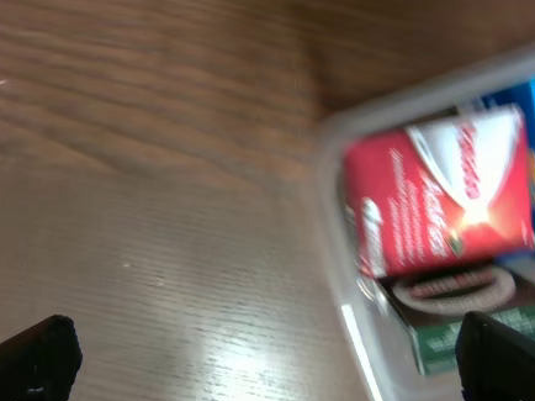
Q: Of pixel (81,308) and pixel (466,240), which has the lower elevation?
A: Pixel (81,308)
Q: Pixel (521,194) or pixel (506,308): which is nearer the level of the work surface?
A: Pixel (521,194)
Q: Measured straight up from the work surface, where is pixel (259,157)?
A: 0.0 cm
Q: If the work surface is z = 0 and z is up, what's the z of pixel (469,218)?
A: 3.5 cm
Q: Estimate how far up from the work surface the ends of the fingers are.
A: 13.8 cm
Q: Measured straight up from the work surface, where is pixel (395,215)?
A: 3.4 cm
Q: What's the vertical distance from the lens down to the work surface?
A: 22.9 cm
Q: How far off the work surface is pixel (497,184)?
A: 3.6 cm
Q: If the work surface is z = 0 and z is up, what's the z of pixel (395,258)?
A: 3.3 cm
